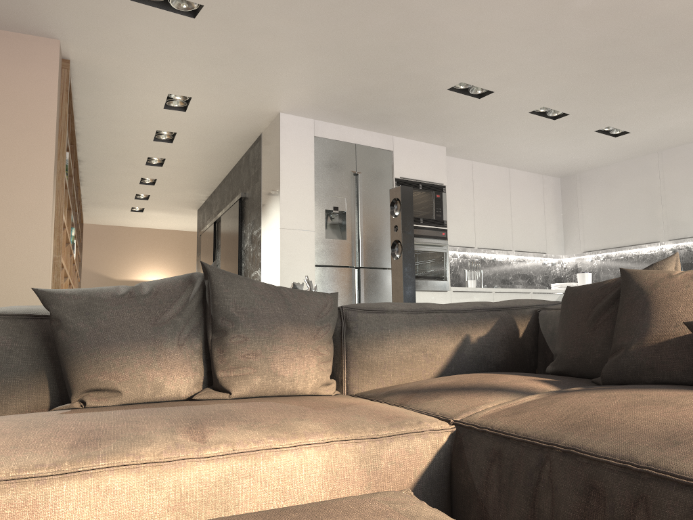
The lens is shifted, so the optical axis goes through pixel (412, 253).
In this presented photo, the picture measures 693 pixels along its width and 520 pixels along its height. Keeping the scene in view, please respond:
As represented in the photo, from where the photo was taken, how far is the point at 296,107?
202 inches

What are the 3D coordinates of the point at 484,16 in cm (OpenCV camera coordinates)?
(45, -147, 370)

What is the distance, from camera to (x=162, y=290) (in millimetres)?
1659

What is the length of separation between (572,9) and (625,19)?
15.9 inches

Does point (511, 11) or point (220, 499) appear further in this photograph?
point (511, 11)

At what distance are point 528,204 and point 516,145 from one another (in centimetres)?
124

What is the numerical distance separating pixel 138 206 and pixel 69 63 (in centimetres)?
520

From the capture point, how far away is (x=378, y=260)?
5.68 metres

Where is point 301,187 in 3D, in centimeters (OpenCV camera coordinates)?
(-98, -59, 528)

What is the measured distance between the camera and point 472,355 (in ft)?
7.10

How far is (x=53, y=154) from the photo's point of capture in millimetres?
3758

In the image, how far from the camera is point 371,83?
4.67 m

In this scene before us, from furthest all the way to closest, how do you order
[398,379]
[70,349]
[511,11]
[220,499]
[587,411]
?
[511,11] → [398,379] → [70,349] → [587,411] → [220,499]

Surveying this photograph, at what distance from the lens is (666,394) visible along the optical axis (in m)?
1.22

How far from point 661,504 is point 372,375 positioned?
128 centimetres

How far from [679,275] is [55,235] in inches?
152

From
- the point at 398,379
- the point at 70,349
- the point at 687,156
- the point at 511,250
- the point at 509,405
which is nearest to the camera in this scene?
the point at 509,405

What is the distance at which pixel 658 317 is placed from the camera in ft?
5.11

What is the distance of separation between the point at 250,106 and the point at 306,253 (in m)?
1.34

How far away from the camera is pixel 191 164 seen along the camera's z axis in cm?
677

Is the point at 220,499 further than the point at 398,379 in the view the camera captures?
No

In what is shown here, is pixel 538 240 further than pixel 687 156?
Yes

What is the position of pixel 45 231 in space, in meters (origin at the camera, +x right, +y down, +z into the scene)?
(-2.27, -0.14, 3.69)
